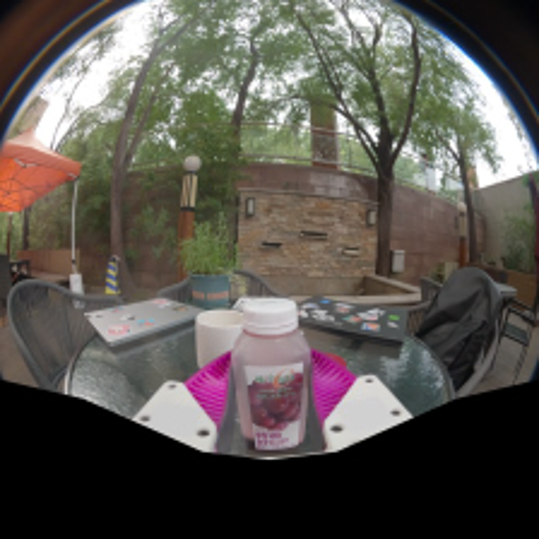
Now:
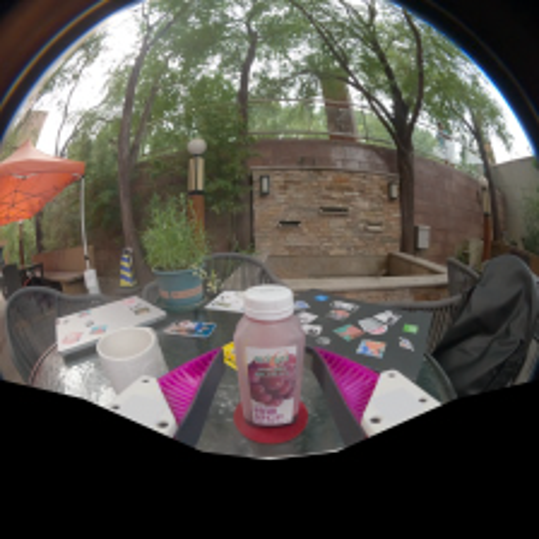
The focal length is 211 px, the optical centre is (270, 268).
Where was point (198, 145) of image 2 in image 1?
[193, 162]
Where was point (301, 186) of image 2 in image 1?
[285, 210]
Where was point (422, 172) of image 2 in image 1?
[400, 199]
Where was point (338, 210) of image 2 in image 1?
[318, 234]
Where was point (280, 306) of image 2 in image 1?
moved
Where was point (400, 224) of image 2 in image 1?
[376, 249]
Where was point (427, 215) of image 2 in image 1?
[402, 240]
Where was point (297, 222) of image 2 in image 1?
[278, 244]
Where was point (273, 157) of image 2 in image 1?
[260, 180]
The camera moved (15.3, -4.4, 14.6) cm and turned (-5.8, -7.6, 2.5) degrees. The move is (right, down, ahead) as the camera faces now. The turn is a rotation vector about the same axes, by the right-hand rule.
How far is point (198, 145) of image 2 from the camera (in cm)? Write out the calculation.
Same point in image 1: (193, 162)
Lens distortion: too large to triangulate
Depth ≈ 224.5 cm
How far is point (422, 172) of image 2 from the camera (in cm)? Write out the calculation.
Same point in image 1: (400, 199)
Lens distortion: too large to triangulate
Depth ≈ 302.2 cm
